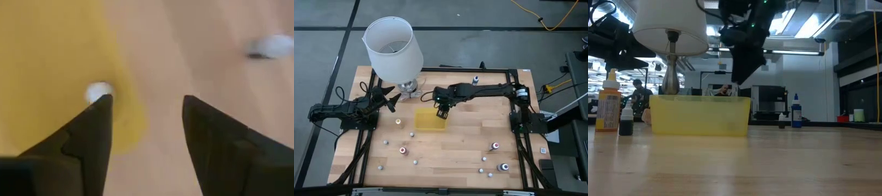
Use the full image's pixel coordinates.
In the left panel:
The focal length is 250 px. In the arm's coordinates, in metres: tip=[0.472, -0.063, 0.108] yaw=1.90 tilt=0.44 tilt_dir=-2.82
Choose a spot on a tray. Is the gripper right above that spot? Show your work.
Tray: at (11, 48)
Going straight down, the gripper lands at: (137, 102)
Offset right in the picture: about -0.112 m
Offset up in the picture: about 0.048 m
Picture right, in the arm's axes = (cos(yaw), sin(yaw)) = (cos(1.90), sin(1.90)) = (-0.323, 0.946)
Picture up, in the arm's axes = (-sin(yaw), cos(yaw)) = (-0.946, -0.323)
Move = offset right * picture right + offset up * picture up = -0.112 * (-0.323, 0.946) + 0.048 * (-0.946, -0.323) = (-0.009, -0.121) m
Goal = tip + move = (0.472, -0.063) + (-0.009, -0.121) = (0.463, -0.184) m
Length of the move = sqrt((-0.009)^2 + (-0.121)^2) = 0.121 m
Lined up (within 0.02 m)? 0.121 >= 0.02, so no
